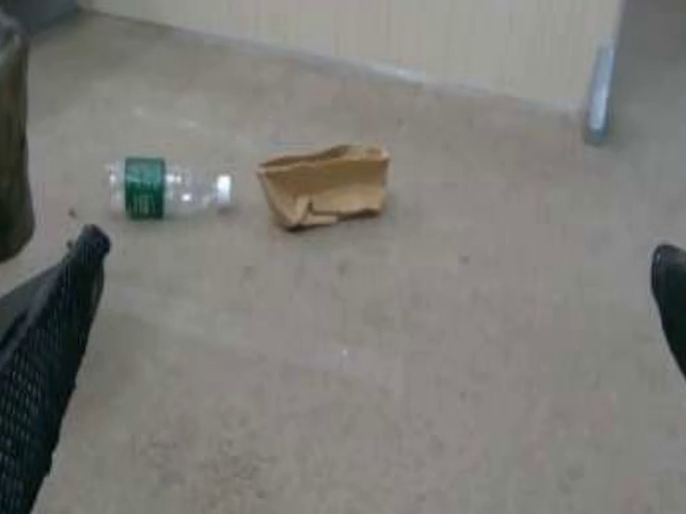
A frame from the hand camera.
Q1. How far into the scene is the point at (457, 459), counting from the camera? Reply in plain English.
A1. The camera is 61.4 cm from the point at (457, 459).

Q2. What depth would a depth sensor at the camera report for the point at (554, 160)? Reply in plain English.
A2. It's roughly 117.9 cm from the lens.

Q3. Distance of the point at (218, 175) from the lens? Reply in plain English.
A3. 101.3 cm.

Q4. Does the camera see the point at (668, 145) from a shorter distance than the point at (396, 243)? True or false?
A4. False

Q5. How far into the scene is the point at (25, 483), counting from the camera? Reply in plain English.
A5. That's 9.0 cm.

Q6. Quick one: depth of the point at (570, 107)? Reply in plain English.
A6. It's about 137.4 cm away.

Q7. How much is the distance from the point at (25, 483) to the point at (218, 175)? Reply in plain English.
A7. Somewhere around 94.2 cm.

